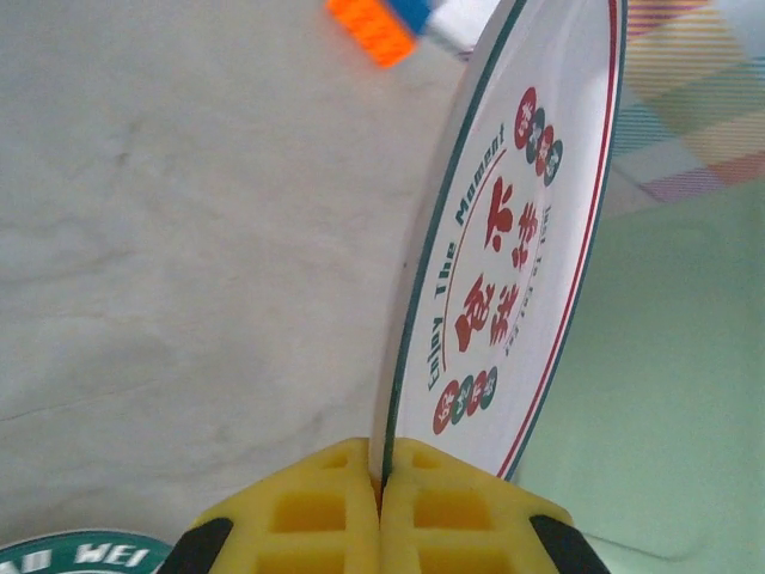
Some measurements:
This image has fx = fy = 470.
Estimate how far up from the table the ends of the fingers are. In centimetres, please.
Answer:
Approximately 19.1 centimetres
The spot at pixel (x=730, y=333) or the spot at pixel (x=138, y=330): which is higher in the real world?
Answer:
The spot at pixel (x=730, y=333)
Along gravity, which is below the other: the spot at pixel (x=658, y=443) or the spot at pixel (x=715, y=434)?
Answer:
The spot at pixel (x=658, y=443)
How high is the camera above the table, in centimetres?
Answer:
Approximately 26.6 centimetres
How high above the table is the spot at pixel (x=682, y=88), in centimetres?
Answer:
Approximately 11.4 centimetres
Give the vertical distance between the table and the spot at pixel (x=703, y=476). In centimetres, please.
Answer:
Approximately 15.1 centimetres
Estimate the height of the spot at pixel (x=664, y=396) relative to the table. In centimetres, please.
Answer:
Approximately 12.3 centimetres
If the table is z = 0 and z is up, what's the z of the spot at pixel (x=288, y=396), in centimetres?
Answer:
Approximately 0.0 centimetres
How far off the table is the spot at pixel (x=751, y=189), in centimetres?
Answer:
Approximately 17.3 centimetres
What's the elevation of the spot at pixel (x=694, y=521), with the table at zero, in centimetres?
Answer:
Approximately 14.7 centimetres
